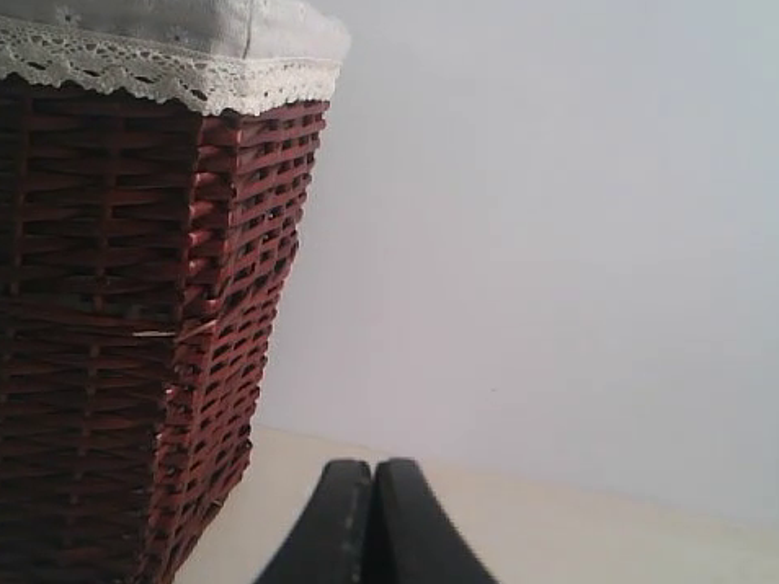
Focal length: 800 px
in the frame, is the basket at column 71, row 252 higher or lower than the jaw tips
higher
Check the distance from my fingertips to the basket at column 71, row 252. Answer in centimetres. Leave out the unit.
29.8
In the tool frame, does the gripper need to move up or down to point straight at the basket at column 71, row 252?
down
